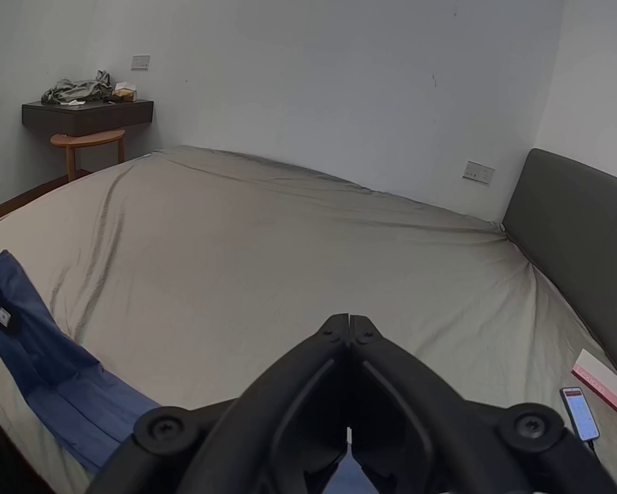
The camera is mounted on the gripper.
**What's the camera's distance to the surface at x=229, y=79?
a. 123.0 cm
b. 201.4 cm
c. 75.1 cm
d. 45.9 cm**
a

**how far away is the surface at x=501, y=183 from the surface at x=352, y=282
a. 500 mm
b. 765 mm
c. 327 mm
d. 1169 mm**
d

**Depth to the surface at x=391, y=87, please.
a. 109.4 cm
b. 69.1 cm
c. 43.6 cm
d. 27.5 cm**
a

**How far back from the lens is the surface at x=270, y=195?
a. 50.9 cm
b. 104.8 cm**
b

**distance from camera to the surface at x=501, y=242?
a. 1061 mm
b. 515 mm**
a

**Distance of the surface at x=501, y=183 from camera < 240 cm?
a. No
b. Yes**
b

